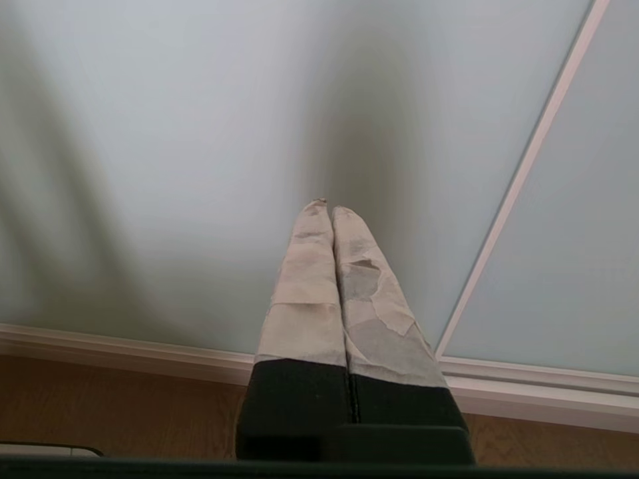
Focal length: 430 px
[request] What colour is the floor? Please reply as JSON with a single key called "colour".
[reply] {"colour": "brown"}
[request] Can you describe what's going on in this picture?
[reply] A dark gripper with two tapered fingers, their ends wrapped in worn, pale tape, points toward smooth, pale panels. The panels have light-coloured frame strips, with brown wood-look flooring in front of them. Soft shadows fall across the panels, and the gripper isn't holding anything.
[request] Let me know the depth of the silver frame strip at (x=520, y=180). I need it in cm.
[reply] 47.2
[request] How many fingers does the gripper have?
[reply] The gripper has two fingers.
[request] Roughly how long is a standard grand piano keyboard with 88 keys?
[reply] About 1.2 metres
